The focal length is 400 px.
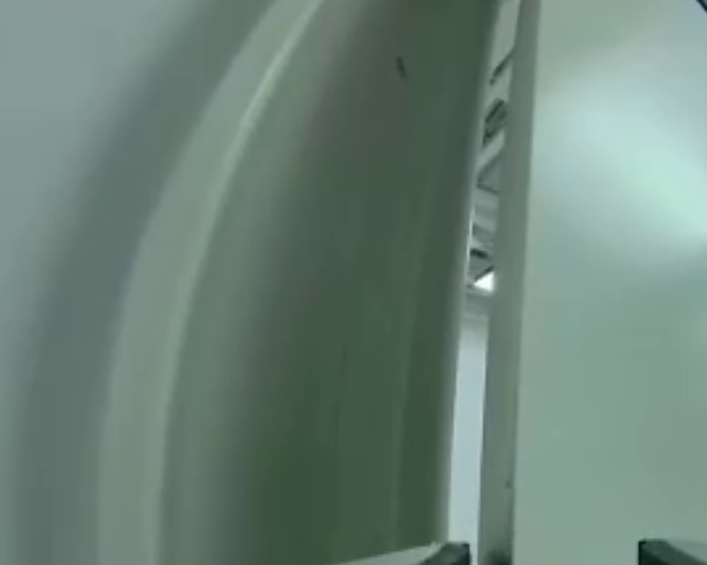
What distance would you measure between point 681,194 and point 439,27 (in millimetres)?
173

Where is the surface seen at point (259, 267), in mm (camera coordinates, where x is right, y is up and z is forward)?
(-31, 5, 144)

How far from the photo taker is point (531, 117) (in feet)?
0.441

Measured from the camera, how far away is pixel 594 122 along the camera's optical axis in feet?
0.483

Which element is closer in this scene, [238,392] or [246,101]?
[238,392]

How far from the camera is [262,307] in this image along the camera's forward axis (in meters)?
0.140

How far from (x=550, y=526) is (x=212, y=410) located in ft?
0.358

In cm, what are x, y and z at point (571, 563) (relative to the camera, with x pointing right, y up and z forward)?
(5.6, -8.3, 8.6)

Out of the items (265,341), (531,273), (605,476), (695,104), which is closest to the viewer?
(605,476)

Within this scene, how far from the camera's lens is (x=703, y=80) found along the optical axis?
0.188 metres

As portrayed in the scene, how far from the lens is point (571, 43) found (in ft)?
0.531

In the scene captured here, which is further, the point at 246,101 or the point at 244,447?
the point at 246,101

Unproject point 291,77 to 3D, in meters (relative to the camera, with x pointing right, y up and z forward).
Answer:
(-0.032, 0.089, 0.185)

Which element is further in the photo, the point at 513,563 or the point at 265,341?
the point at 265,341

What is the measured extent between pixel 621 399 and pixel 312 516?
105 mm

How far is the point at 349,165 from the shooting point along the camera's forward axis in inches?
7.33

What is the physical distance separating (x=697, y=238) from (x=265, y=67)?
0.203 m

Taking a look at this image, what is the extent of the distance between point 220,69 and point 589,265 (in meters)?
0.168

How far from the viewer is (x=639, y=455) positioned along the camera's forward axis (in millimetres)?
89

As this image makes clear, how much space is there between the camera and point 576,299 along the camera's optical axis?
11.3 centimetres

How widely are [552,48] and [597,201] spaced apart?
0.254 ft

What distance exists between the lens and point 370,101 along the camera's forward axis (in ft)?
0.644

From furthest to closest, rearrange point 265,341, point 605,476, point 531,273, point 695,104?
1. point 695,104
2. point 265,341
3. point 531,273
4. point 605,476
